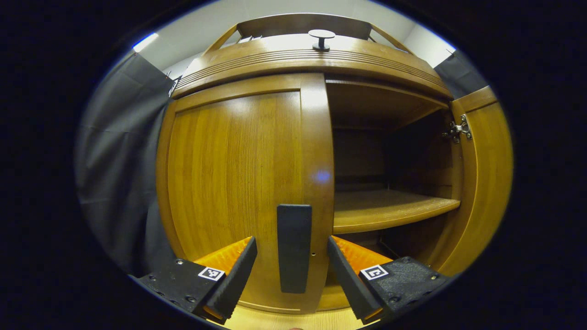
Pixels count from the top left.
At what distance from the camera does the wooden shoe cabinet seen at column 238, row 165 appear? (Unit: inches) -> 6.4 in, roughly.
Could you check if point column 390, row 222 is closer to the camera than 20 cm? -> Yes.
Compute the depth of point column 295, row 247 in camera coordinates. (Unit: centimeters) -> About 12.0 cm.
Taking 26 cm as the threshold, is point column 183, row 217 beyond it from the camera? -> No.
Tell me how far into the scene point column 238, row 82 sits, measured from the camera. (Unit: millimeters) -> That's 169 mm.
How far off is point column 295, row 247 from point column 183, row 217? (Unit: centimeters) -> About 17.4 cm.
